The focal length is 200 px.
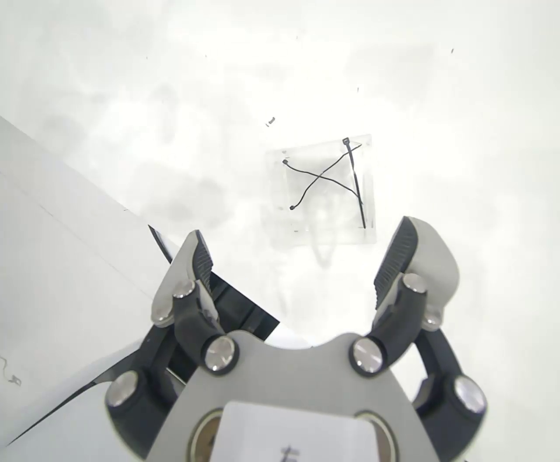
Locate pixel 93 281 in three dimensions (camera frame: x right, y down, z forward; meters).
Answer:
(-1.412, 0.451, 1.354)

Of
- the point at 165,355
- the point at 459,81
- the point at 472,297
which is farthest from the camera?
the point at 472,297

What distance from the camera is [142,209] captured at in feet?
0.912

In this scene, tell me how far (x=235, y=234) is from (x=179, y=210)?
8.6cm

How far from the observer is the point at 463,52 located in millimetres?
160

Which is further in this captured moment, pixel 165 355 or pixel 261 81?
pixel 261 81

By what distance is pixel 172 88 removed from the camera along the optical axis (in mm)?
228

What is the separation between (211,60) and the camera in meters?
0.211

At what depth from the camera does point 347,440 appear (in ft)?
0.145

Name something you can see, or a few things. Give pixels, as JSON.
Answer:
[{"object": "clear tray", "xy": [280, 228]}, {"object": "thick black zip tie", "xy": [353, 184]}]

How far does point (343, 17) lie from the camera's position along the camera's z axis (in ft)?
0.573

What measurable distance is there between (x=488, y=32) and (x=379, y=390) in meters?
0.254

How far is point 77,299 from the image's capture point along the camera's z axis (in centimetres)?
142.7

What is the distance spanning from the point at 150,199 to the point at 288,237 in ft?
0.668

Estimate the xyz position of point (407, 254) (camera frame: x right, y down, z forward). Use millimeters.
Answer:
(47, 16, 83)

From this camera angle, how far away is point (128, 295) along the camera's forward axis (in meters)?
1.304

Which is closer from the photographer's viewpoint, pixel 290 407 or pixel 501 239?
pixel 290 407

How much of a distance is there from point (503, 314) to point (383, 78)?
261 millimetres
